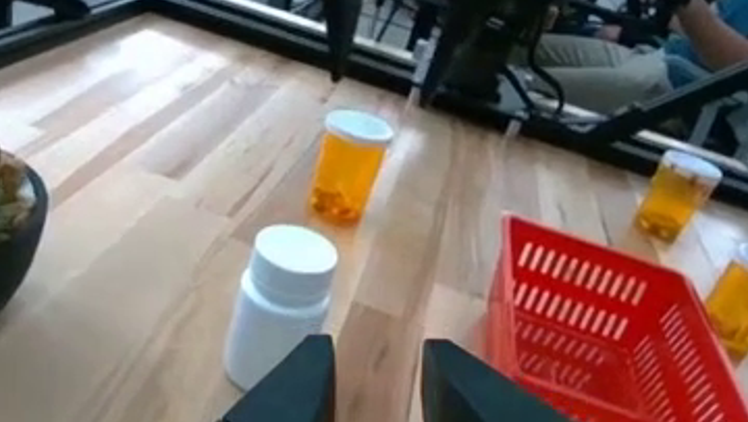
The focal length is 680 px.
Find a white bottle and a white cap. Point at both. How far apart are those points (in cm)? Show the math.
White bottle: at (281, 312), depth ≈ 27.5 cm
White cap: at (354, 125), depth ≈ 42.6 cm
Gap in the image plane ≈ 11.2 cm
Depth gap = 42.6 - 27.5 = 15.1 cm
Straight-line distance = √(gap in the image plane² + depth gap²) = √(11.2² + 15.1²) = 18.8 cm
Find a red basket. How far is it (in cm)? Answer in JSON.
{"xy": [599, 333], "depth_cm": 40.4}
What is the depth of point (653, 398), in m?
0.36
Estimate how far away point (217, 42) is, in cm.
71.6
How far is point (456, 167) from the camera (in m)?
0.59
